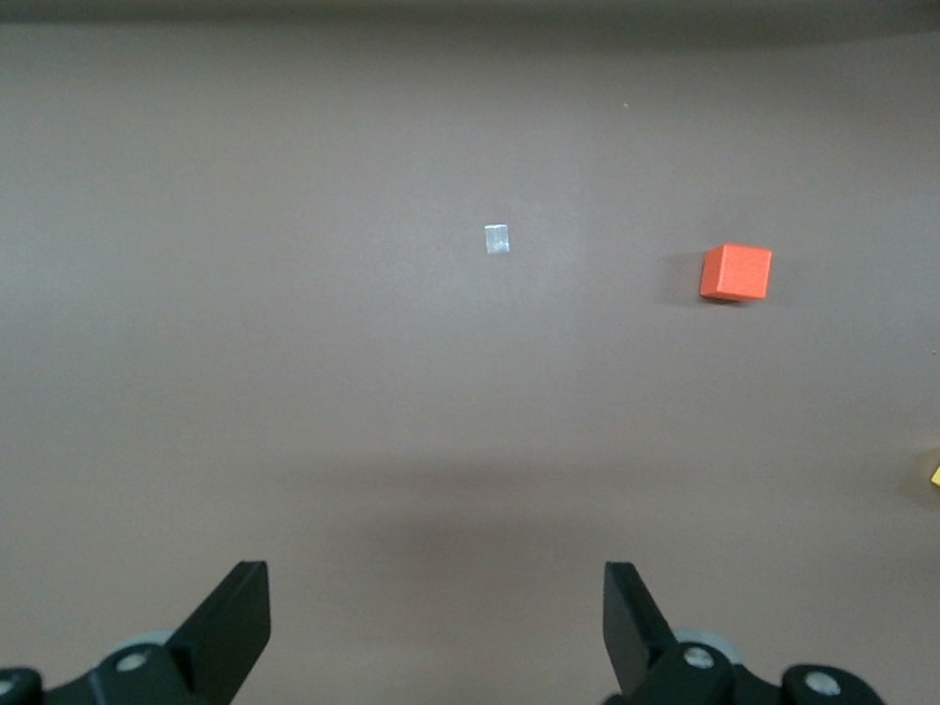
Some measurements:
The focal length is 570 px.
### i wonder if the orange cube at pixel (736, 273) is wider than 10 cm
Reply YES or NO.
NO

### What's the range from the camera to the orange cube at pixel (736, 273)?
55.5 cm

